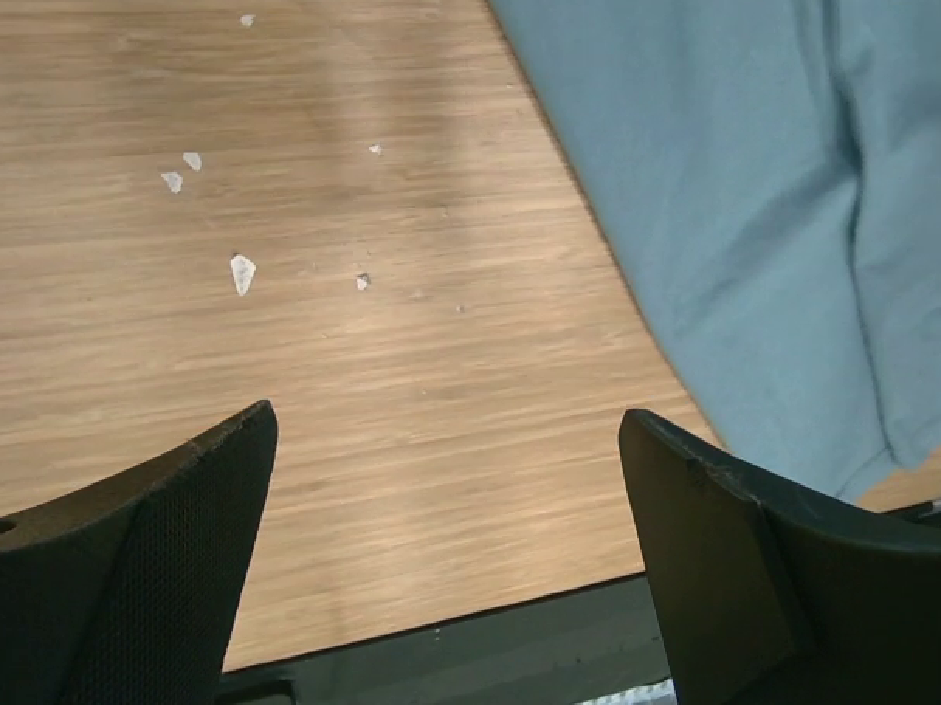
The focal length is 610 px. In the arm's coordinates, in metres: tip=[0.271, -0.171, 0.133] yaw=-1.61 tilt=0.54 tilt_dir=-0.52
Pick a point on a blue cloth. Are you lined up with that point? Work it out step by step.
Blue cloth: pixel (755, 121)
Where the gripper would land: (379, 280)
Offset right in the image ≈ 0.167 m
Offset up in the image ≈ 0.062 m
Image right, in the arm's axes = (cos(yaw), sin(yaw)) = (cos(-1.61), sin(-1.61)) = (-0.039, -0.999)
Image up, in the arm's axes = (-sin(yaw), cos(yaw)) = (0.999, -0.039)
Move = offset right × image right + offset up × image up = 0.167 × (-0.039, -0.999) + 0.062 × (0.999, -0.039) = (0.055, -0.169) m
Goal = tip + move = (0.271, -0.171) + (0.055, -0.169) = (0.326, -0.340) m
Distance to move = √(0.055² + (-0.169)²) = 0.178 m
Lined up (within 0.02 m)? 0.178 ≥ 0.02, so no
